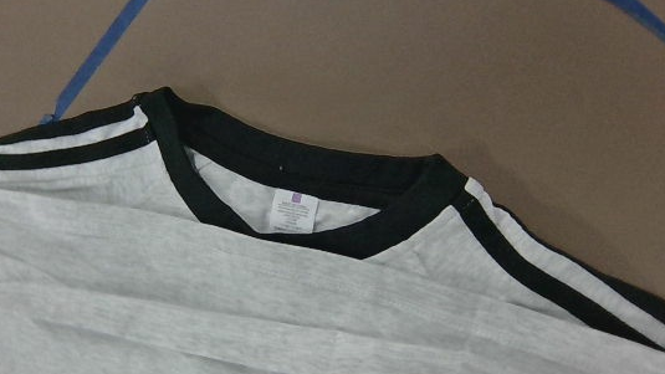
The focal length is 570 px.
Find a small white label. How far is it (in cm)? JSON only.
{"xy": [293, 209], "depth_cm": 32.3}
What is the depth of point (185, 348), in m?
0.33
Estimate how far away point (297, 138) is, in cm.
32.4
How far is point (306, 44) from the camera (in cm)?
31.9
